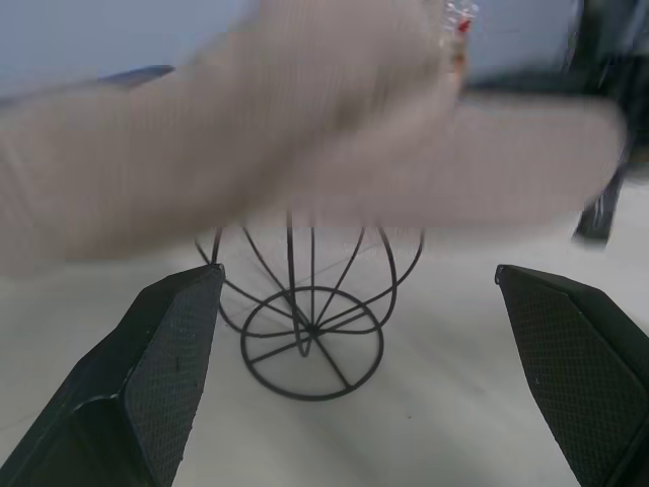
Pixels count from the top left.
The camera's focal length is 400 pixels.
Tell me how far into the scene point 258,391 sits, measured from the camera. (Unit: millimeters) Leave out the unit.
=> 320
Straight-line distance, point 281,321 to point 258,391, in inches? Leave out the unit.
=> 3.0
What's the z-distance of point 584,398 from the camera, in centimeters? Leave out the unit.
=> 7.0
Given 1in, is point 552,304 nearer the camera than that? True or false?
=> false
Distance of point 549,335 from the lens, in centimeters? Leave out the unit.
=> 8.1
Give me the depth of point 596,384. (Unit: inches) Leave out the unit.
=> 2.6
